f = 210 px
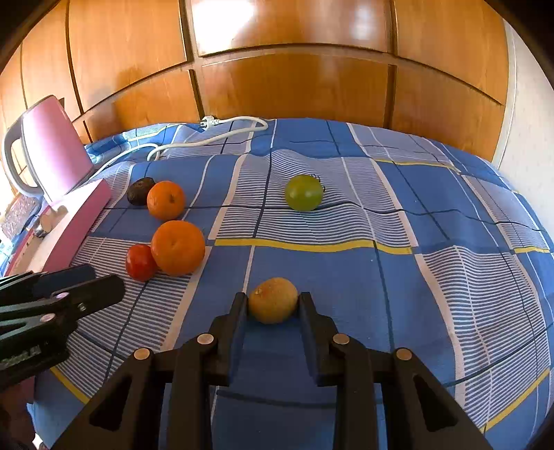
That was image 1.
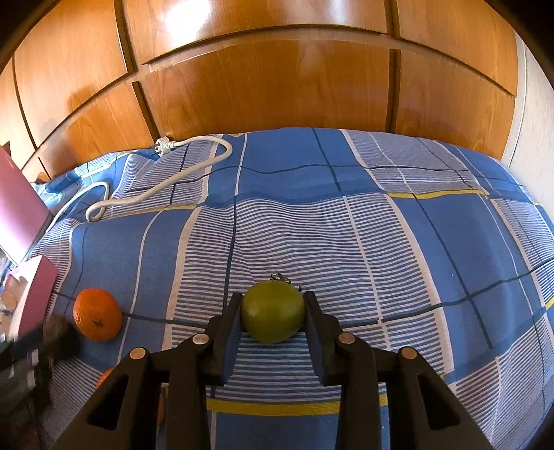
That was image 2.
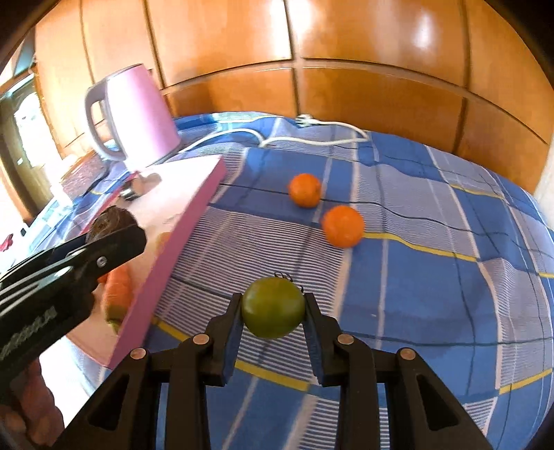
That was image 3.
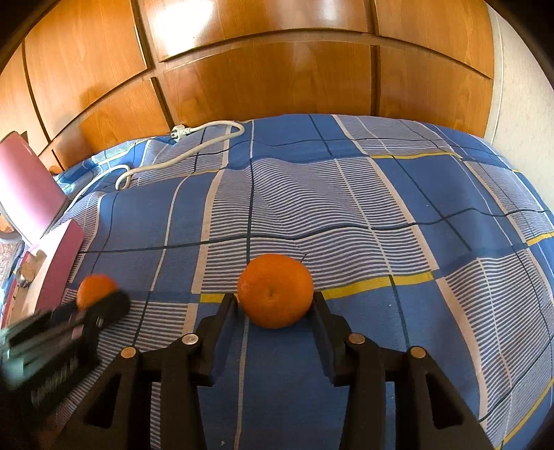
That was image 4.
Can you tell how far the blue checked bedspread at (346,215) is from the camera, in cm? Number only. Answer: 16.1
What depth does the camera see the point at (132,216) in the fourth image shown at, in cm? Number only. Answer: 19.5
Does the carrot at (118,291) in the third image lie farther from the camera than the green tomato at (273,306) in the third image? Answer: Yes
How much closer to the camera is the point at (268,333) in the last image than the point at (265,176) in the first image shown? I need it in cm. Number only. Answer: 11.5
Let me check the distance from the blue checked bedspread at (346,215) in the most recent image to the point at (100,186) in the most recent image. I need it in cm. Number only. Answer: 38.4
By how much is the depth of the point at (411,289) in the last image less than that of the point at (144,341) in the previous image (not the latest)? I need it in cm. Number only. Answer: 3.3
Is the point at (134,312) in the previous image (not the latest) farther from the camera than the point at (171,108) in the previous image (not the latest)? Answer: No
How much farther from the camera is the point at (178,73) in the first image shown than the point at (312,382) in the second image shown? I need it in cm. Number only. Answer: 21.7
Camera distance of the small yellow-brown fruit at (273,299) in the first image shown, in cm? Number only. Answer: 10.8
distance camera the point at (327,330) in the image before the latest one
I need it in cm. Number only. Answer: 8.5
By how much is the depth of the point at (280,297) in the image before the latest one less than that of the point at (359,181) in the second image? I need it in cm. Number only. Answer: 8.6
